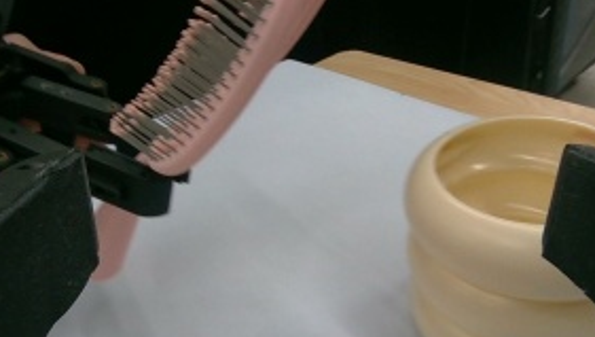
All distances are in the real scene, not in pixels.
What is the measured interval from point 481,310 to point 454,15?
127.8cm

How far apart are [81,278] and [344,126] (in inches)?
14.83

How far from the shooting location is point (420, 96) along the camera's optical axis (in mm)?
503

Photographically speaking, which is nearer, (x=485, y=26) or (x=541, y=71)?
(x=485, y=26)

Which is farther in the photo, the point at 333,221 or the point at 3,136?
the point at 333,221

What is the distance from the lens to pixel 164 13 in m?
1.129

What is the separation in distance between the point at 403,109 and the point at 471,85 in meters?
0.107

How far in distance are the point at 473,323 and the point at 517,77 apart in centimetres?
149.6

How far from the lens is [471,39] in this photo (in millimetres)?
1354

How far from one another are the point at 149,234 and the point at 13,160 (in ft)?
0.594

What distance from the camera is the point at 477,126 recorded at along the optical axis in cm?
22.3

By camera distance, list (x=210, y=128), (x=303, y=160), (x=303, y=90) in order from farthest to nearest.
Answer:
1. (x=303, y=90)
2. (x=303, y=160)
3. (x=210, y=128)

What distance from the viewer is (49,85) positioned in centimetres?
22.0

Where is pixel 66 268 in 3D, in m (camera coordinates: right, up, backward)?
(-0.039, -0.017, -0.077)

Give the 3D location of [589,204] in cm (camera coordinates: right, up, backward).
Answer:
(5.3, -0.7, -8.5)

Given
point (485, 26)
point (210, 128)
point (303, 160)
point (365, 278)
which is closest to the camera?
point (210, 128)

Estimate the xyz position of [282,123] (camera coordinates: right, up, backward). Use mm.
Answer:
(-15, 45, -469)

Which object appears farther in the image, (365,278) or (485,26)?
(485,26)

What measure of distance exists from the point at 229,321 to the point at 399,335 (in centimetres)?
9.9

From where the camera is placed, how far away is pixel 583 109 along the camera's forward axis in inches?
17.10

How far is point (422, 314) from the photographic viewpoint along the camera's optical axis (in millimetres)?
229

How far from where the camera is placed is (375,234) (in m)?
0.316

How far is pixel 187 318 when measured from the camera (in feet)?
0.924
